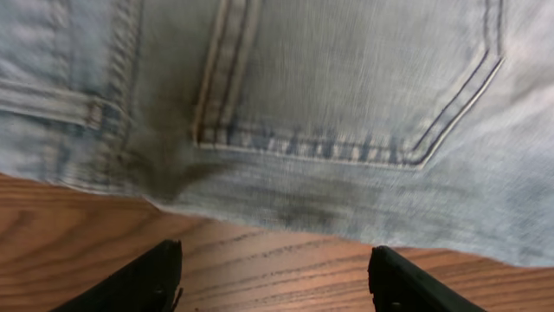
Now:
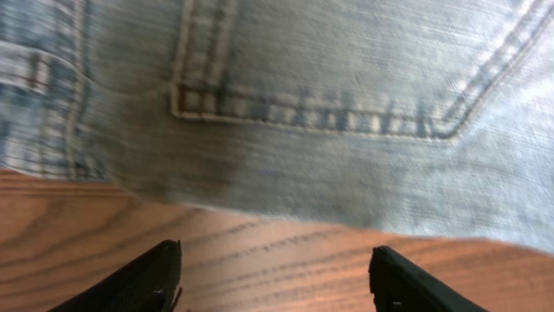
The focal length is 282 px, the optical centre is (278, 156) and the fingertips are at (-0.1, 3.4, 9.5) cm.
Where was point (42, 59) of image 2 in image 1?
[97, 104]
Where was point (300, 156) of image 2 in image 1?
[294, 178]
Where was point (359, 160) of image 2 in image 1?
[342, 182]
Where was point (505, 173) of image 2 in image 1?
[465, 195]
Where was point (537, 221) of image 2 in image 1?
[493, 236]
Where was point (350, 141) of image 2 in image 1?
[334, 167]
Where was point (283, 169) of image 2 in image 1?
[279, 189]
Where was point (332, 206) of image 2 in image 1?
[319, 220]
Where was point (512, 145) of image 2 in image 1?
[471, 171]
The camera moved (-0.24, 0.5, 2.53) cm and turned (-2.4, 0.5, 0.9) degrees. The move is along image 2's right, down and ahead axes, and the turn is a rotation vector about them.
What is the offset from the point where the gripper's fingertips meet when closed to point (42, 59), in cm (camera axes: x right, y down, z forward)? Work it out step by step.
Match in image 1: (97, 104)
Lens distortion: small
Without the rotation = (97, 104) rotated by (2.4, -0.5, -0.9) degrees = (91, 94)
Shift in x = 91 - 42 = 49 px
Pixels from centre = 91 - 278 = -187 px
Depth = (focal length * move right - pixels from centre * move ahead) / shift = (282 * (-0.24) - (-187) * 2.53) / 49 = (-67.68 - (-473.11)) / 49 = 405.43 / 49 = 8.3 cm
Right of the camera = (x - centre x) * depth / focal length = (42 - 278) * 8.3 / 282 = -6.9 cm
Down from the camera = (y - centre y) * depth / focal length = (59 - 156) * 8.3 / 282 = -2.9 cm
Offset = (right, down, depth) - fingertips = (-6.9, -2.9, 8.3) - (-0.1, 3.4, 9.5) = (-6.8, -6.3, -1.2) cm
Between the fingers? no
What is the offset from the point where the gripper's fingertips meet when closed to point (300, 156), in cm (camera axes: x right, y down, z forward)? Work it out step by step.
Match in image 1: (294, 178)
Lens distortion: small
Without the rotation = (294, 178) rotated by (2.4, -0.5, -0.9) degrees = (292, 166)
Shift in y = 166 - 156 = 10 px
Pixels from centre = 166 - 156 = 10 px
Depth = (focal length * move down - pixels from centre * move ahead) / shift = (282 * 0.5 - 10 * 2.53) / 10 = (141 - 25.3) / 10 = 115.7 / 10 = 11.6 cm
Right of the camera = (x - centre x) * depth / focal length = (300 - 278) * 11.6 / 282 = 0.9 cm
Down from the camera = (y - centre y) * depth / focal length = (156 - 156) * 11.6 / 282 = 0.0 cm
Offset = (right, down, depth) - fingertips = (0.9, 0.0, 11.6) - (-0.1, 3.4, 9.5) = (1.0, -3.4, 2.1) cm
Between the fingers? no
